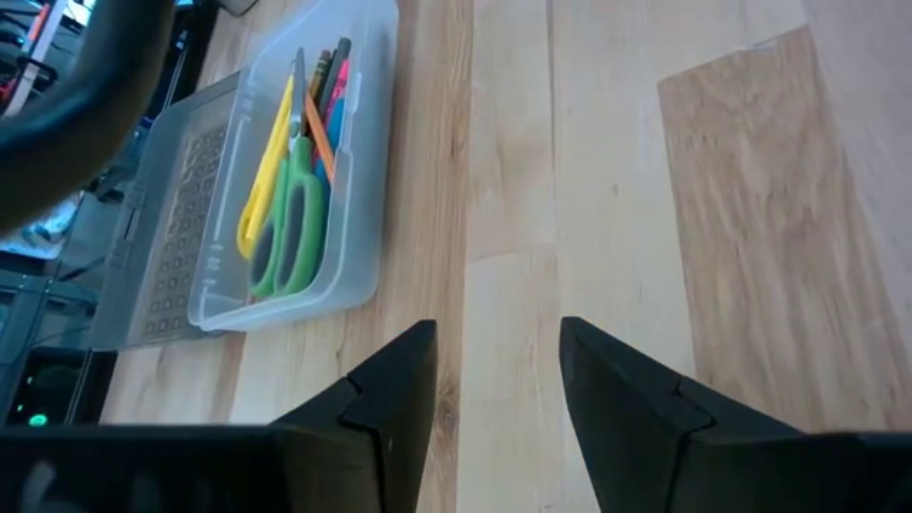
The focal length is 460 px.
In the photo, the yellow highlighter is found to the left of the gripper.
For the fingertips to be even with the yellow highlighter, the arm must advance 8 inches.
